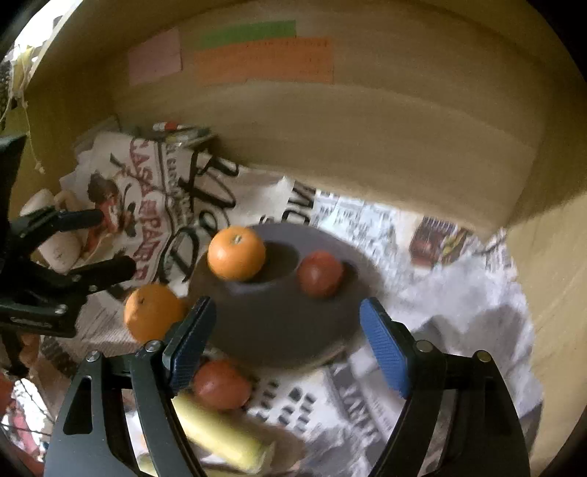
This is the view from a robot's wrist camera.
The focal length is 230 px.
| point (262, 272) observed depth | 26 centimetres. |
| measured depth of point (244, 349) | 19 centimetres. |
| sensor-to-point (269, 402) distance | 16 centimetres. |
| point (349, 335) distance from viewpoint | 19 centimetres. |
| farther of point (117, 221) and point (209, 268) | Point (117, 221). |
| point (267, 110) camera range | 28 centimetres. |
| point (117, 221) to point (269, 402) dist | 34 centimetres. |
